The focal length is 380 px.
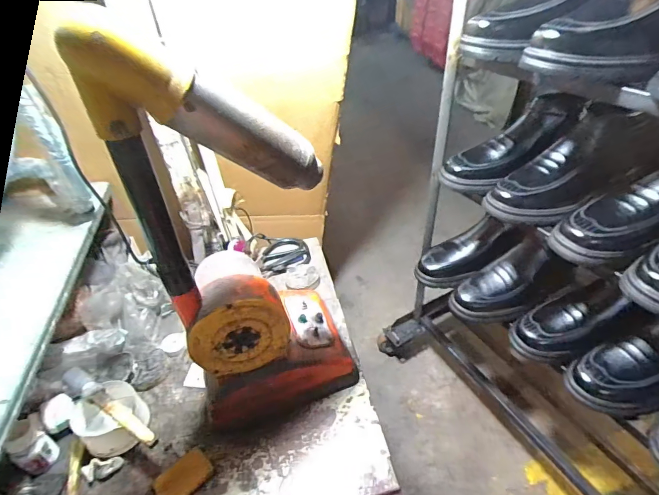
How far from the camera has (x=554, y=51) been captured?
1.393 ft

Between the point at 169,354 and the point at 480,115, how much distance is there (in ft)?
7.547

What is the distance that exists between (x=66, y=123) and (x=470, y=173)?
26.24 inches

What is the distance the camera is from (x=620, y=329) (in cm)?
60.0

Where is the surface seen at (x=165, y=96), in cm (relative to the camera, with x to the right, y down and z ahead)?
(-14.0, -12.9, 32.3)

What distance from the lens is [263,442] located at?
1.812 feet

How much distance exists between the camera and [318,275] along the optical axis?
80.3 centimetres

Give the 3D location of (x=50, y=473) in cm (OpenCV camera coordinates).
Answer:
(-40.5, 32.7, 54.8)

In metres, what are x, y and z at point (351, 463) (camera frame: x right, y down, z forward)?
(0.030, 0.303, 0.530)

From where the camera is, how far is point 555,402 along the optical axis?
85.7 centimetres

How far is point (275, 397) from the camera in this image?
568mm

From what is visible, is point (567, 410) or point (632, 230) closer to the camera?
point (632, 230)

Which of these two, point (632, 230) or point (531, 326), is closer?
point (632, 230)

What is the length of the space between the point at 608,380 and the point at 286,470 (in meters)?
0.493

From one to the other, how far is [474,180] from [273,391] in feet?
1.584

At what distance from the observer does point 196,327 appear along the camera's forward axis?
0.467m

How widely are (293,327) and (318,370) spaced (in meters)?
0.077

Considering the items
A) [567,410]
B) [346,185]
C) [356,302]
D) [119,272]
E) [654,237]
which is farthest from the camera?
[346,185]

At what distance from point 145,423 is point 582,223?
691 millimetres

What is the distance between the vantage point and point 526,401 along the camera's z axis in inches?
37.52

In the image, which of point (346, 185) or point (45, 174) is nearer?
point (45, 174)

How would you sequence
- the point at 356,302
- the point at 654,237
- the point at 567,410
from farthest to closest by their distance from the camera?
the point at 356,302 → the point at 567,410 → the point at 654,237

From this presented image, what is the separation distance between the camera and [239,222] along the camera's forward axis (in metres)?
0.831
